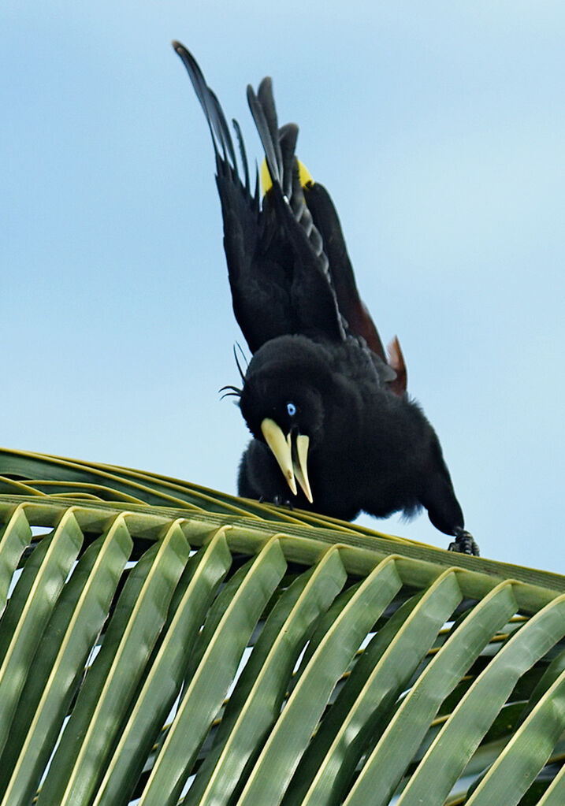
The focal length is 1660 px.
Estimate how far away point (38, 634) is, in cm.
50.1
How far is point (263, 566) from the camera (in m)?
0.514
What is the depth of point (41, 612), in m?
0.505
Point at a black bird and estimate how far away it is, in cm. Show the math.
Location: (314, 344)
Opposite edges: (176, 42), (455, 550)
Size in the image = √((455 - 176)² + (550 - 42)²) = 580 px
Physical size ≈ 31.0 cm
Depth = focal length · physical size / size in the image = 1660 · 31.0 / 580 = 88.7 cm
